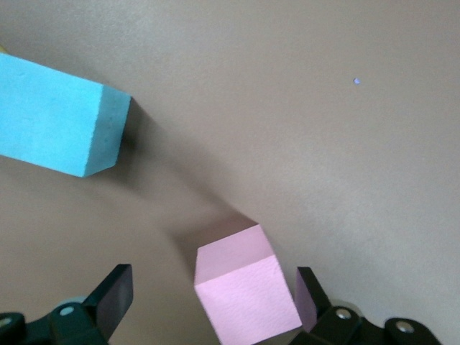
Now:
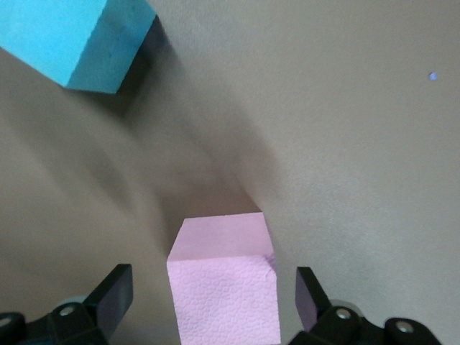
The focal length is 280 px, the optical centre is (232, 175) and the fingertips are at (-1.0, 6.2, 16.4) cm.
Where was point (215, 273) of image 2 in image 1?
[234, 284]
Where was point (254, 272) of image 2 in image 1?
[264, 274]
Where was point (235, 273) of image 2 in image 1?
[249, 279]
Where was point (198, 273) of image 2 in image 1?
[221, 287]
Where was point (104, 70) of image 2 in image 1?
[104, 152]
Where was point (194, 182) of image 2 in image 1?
[196, 215]
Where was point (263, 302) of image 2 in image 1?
[278, 295]
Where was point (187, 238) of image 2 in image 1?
[205, 263]
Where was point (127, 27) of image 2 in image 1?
[113, 116]
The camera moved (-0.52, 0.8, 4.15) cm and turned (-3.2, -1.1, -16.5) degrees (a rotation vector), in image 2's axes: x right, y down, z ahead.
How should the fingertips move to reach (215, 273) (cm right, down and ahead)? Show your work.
In image 1: (234, 284)
Lens distortion: small
Without the rotation = (234, 284) rotated by (3.2, 1.1, 16.5) degrees = (211, 263)
Disparity in y = 263 - 273 = -10 px
Pixels from centre = 263 - 175 = 88 px
Depth = (focal length * move down - pixels from centre * move ahead) / disparity = (280 * 0.8 - 88 * 4.15) / (-10) = (224 - 365.2) / (-10) = -141.2 / (-10) = 14.1 cm
Right of the camera = (x - centre x) * depth / focal length = (215 - 232) * 14.1 / 280 = -0.9 cm
Down from the camera = (y - centre y) * depth / focal length = (273 - 175) * 14.1 / 280 = 4.9 cm
Offset = (right, down, depth) - fingertips = (-0.9, 4.9, 14.1) - (-1.0, 6.2, 16.4) = (0.1, -1.3, -2.3) cm
Is that point where the fingertips would close? maybe
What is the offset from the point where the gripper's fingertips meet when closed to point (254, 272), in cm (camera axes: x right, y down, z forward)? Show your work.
In image 1: (264, 274)
Lens distortion: small
Without the rotation = (264, 274) rotated by (3.2, 1.1, 16.5) degrees = (242, 263)
Disparity in x = 242 - 254 = -12 px
Pixels from centre = 242 - 232 = 10 px
Depth = (focal length * move right - pixels from centre * move ahead) / disparity = (280 * (-0.52) - 10 * 4.15) / (-12) = (-145.6 - 41.5) / (-12) = -187.1 / (-12) = 15.6 cm
Right of the camera = (x - centre x) * depth / focal length = (254 - 232) * 15.6 / 280 = 1.2 cm
Down from the camera = (y - centre y) * depth / focal length = (272 - 175) * 15.6 / 280 = 5.4 cm
Offset = (right, down, depth) - fingertips = (1.2, 5.4, 15.6) - (-1.0, 6.2, 16.4) = (2.2, -0.8, -0.8) cm
Is that point where the fingertips would close? maybe
